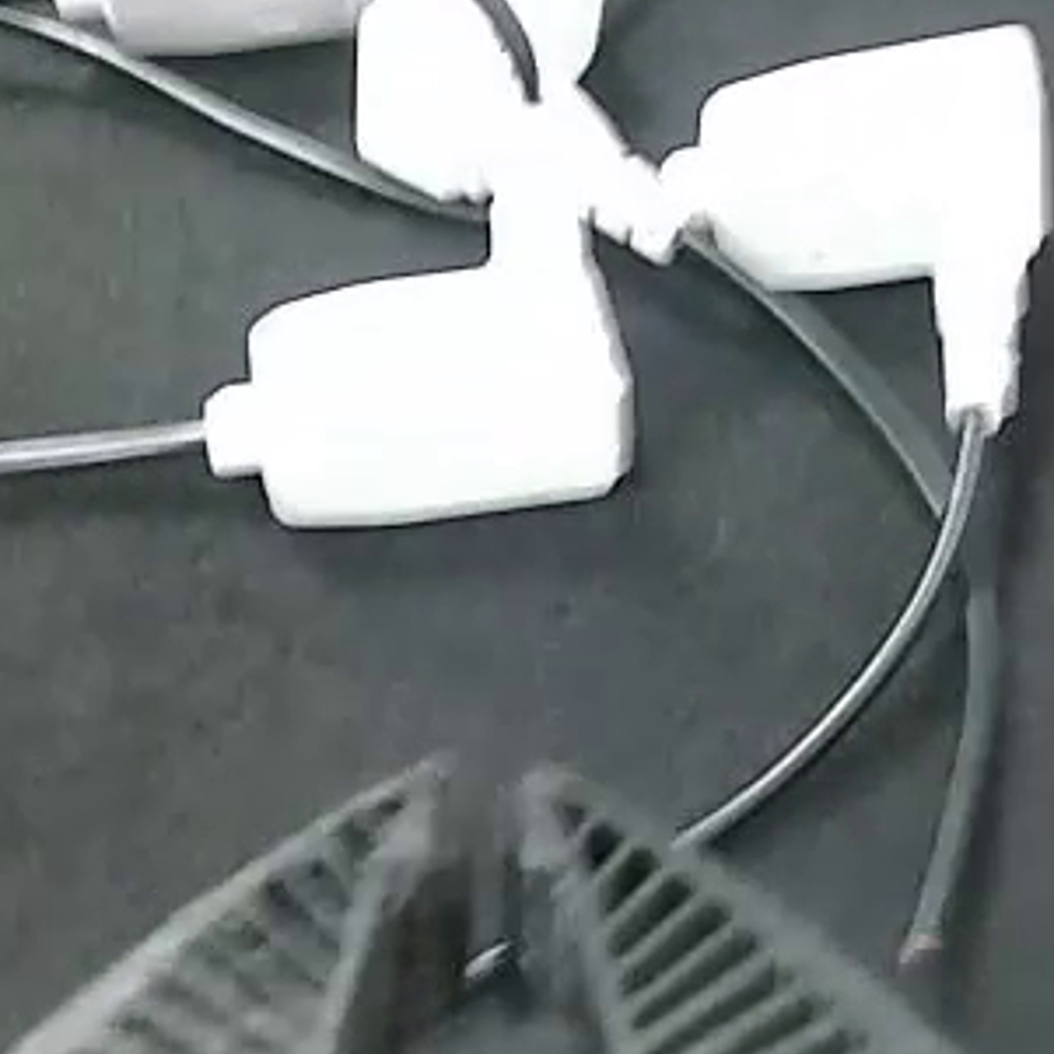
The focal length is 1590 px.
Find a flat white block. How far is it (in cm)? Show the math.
Location: (432, 400)
Edges: (210, 396), (622, 337)
Size in pixels = sqrt((622 - 210)^2 + (396 - 337)^2) = 416 px
Real size ≈ 5.6 cm
Distance = focal length * real size / size in pixels = 1590 * 5.6 / 416 = 21.4 cm
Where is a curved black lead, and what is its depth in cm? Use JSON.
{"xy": [891, 632], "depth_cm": 19.8}
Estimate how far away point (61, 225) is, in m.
0.241
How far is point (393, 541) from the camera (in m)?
0.210
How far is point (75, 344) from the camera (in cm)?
22.9
